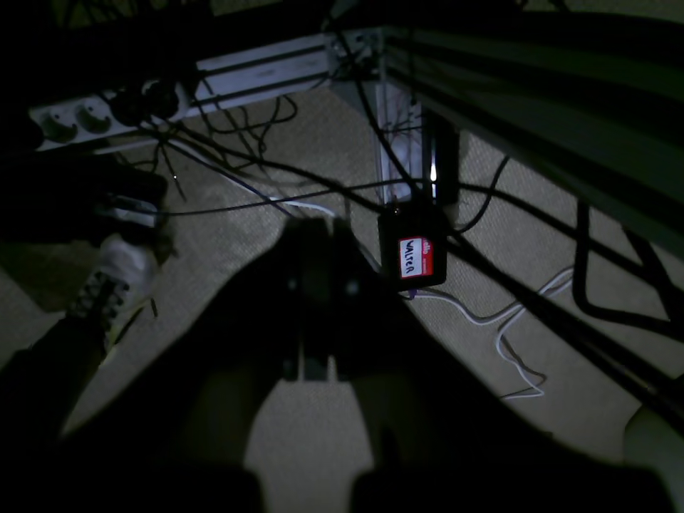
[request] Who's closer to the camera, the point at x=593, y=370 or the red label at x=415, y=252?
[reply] The closer one is the red label at x=415, y=252.
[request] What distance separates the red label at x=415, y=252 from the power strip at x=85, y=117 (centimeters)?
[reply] Straight line: 48.5 centimeters.
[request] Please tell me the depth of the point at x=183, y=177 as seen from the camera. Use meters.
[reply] I'd estimate 0.584 meters.
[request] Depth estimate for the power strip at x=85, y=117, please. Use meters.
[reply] The camera is 0.432 meters from the power strip at x=85, y=117.
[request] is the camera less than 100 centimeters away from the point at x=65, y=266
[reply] yes
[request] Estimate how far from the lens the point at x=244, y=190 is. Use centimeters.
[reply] 60.9 centimeters or so.
